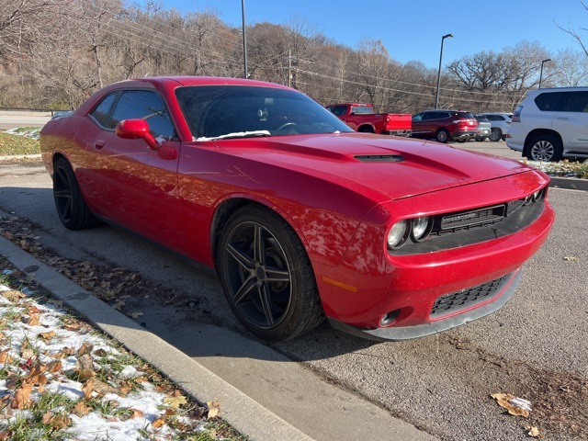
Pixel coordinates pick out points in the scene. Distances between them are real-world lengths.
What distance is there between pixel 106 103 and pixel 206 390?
10.8ft

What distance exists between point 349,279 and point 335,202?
14.5 inches

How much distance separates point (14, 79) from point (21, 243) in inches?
1556

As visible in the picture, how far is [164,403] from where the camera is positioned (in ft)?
6.31

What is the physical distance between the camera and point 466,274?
215cm

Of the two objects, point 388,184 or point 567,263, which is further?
point 567,263

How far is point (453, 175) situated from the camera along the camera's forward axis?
2.40m

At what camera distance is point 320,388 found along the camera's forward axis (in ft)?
7.57

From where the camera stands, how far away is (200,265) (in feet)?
10.1

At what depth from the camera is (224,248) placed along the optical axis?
2771mm

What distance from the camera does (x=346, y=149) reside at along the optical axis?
9.12 ft

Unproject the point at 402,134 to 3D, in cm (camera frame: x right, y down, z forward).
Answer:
(447, -353, 1841)

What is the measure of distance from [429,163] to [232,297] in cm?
144

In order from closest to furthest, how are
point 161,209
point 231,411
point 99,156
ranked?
1. point 231,411
2. point 161,209
3. point 99,156

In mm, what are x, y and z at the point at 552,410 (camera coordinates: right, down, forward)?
(1223, 897, 2121)

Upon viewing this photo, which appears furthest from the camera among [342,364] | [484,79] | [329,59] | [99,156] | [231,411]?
[484,79]

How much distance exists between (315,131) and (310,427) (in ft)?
7.50

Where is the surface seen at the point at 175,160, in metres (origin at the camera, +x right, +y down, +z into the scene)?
(-0.81, -0.41, 3.06)

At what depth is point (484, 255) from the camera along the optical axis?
218cm

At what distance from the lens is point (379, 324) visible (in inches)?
86.2

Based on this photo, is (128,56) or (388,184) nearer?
(388,184)

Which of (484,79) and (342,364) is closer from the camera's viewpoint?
(342,364)

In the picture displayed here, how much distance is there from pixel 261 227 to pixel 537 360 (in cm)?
172
